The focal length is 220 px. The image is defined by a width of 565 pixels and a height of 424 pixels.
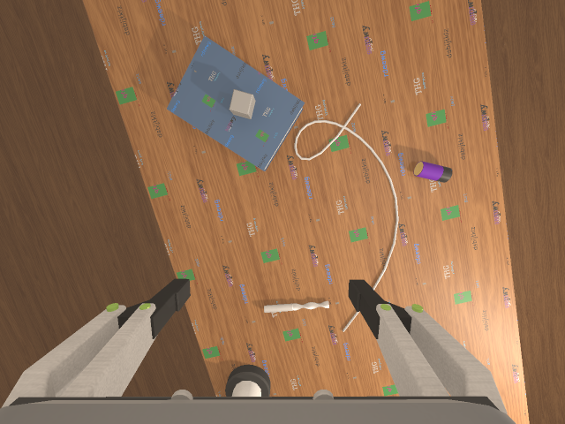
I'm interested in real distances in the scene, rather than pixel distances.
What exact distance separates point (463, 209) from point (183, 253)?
52.4 centimetres

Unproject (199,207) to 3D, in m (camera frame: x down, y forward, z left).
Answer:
(-0.009, 0.407, 0.152)

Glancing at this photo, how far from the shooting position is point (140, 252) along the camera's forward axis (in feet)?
3.48

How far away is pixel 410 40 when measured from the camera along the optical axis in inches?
14.21

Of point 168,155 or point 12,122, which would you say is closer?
point 168,155

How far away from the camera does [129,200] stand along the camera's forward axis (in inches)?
40.42

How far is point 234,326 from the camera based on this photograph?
1.443 ft

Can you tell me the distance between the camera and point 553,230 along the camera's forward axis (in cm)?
101.3

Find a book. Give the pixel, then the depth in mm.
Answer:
[214,98], 350 mm

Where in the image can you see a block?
(242,104)

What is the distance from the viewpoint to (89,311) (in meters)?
1.11

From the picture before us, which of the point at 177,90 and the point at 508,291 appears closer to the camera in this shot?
the point at 177,90

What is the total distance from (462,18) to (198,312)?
0.69 m

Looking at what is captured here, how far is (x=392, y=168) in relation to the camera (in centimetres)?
39.1

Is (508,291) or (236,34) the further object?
(508,291)

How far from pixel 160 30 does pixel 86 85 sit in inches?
35.94

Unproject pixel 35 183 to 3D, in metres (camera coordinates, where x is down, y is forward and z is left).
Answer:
(-0.133, 1.022, 1.142)

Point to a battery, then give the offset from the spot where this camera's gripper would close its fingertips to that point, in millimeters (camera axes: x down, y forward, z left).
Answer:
(433, 171), offset (-114, 227, -257)

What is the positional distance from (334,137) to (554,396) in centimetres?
185.3

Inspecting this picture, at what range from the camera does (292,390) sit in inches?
18.06
